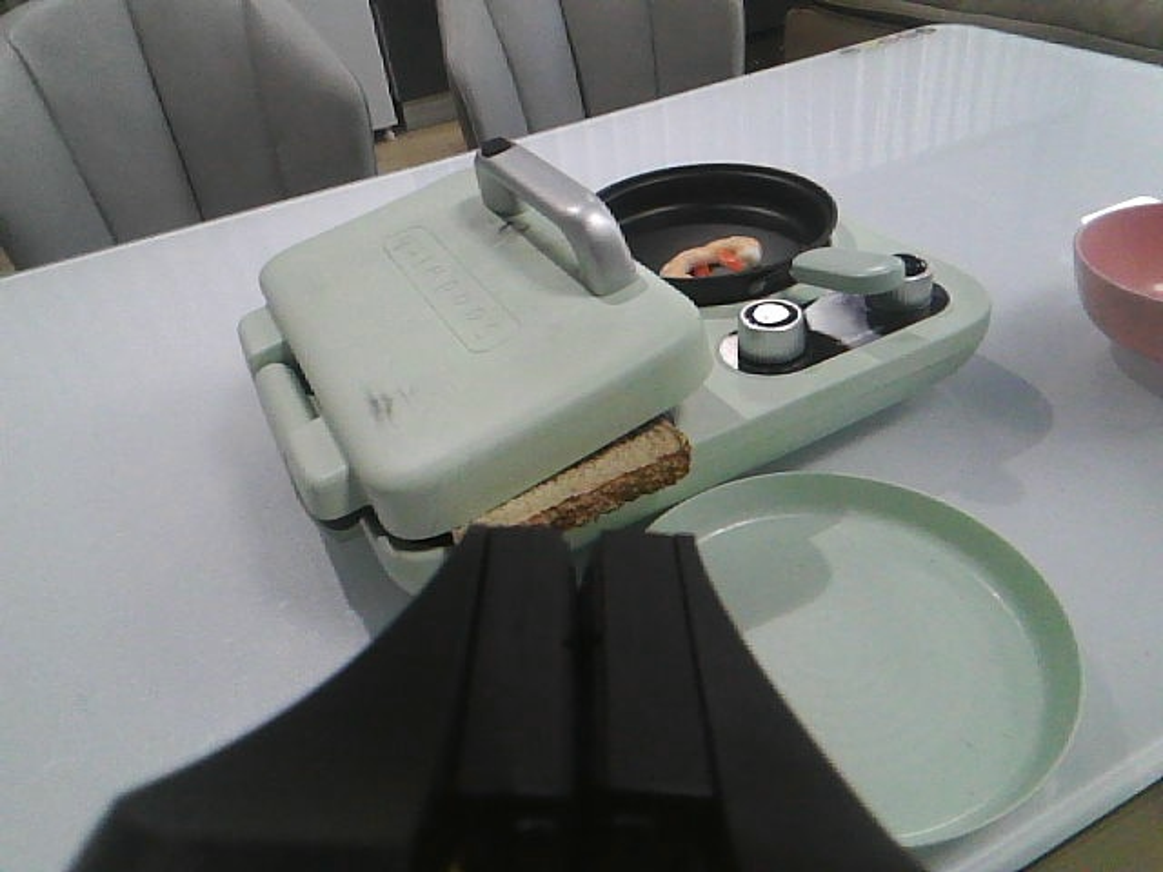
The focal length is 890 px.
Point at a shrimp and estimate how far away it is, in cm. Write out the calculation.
Position in the image: (736, 253)
Edges: (666, 264), (759, 249)
Apparent size = √((759 - 666)² + (264 - 249)²) = 94 px
Actual size ≈ 5.9 cm
Depth = focal length × actual size / apparent size = 890 × 5.9 / 94 = 55.9 cm
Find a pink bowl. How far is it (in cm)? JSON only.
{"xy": [1120, 244], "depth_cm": 55.3}
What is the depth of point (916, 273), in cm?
47.1
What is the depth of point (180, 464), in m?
0.537
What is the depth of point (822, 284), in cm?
45.2
